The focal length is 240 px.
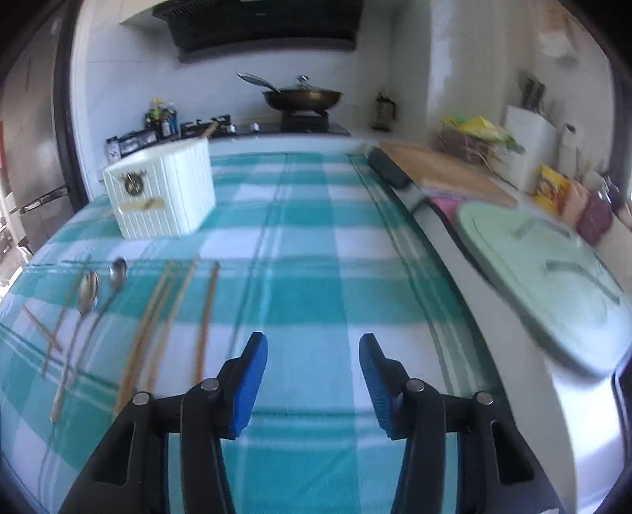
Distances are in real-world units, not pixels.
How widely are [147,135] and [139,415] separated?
125.3 cm

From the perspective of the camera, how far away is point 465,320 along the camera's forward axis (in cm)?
20.8

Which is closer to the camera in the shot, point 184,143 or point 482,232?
point 482,232

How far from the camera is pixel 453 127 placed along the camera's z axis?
56.7cm

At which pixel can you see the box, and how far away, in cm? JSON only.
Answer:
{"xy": [166, 194], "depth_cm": 27.3}

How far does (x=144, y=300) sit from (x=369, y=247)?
0.279 m

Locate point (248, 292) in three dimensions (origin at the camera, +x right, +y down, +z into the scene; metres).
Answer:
(-0.065, 0.019, 0.242)

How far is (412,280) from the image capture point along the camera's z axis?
25.5 centimetres

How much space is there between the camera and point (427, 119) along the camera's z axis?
65.2 cm

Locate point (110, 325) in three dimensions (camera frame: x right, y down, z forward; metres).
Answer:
(-0.219, 0.057, 0.191)

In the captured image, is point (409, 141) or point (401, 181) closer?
point (401, 181)

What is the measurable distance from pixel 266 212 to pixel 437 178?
10.94 inches

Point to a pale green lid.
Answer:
(553, 269)

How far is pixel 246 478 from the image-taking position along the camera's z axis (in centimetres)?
11.1

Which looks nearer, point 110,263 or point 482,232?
point 482,232

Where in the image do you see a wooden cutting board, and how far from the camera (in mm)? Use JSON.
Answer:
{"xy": [442, 170], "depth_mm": 369}

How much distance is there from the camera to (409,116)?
771 millimetres

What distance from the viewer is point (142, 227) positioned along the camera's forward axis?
1.000 feet

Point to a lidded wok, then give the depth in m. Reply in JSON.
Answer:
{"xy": [302, 99], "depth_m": 0.709}

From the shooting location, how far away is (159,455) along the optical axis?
4.7 cm

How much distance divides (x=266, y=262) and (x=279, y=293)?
53 millimetres
